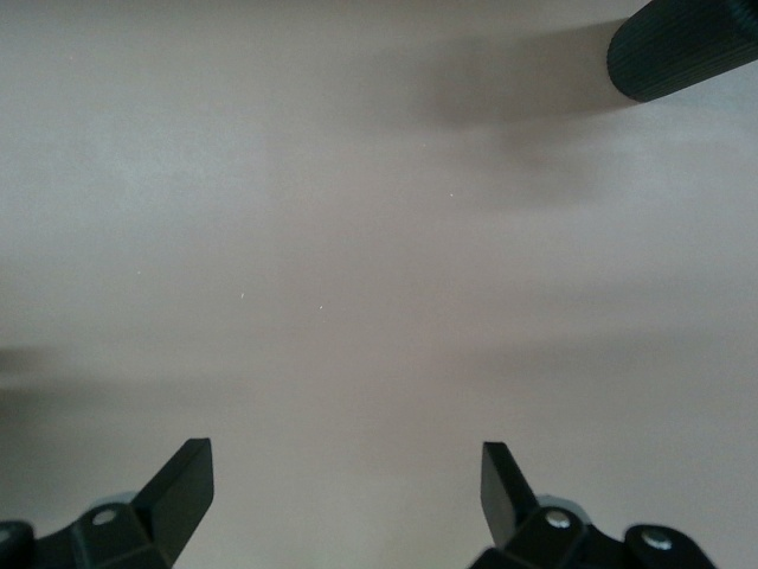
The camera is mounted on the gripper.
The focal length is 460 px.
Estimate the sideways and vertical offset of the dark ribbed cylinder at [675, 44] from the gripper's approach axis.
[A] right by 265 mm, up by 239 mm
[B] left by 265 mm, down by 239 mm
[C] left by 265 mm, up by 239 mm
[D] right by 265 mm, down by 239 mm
A
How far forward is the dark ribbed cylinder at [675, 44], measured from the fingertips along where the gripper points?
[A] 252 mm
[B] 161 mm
A
